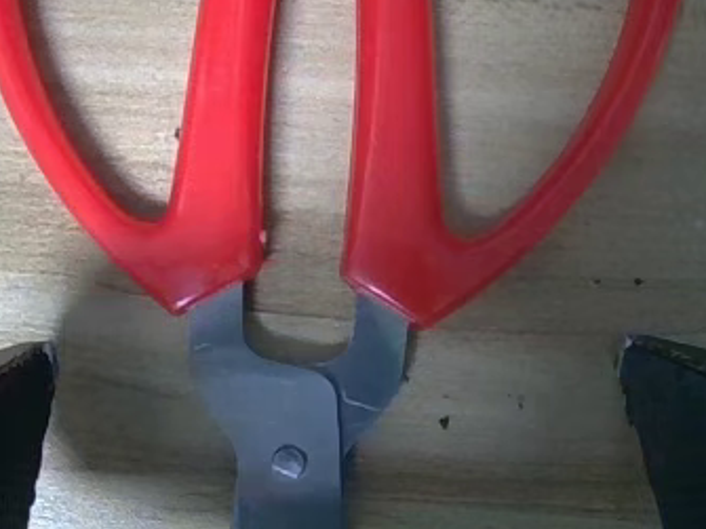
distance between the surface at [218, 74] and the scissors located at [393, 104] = 0.9 in
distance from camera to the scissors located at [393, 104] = 4.1 in
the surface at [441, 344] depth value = 4.2 in
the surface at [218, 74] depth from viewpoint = 4.1 in
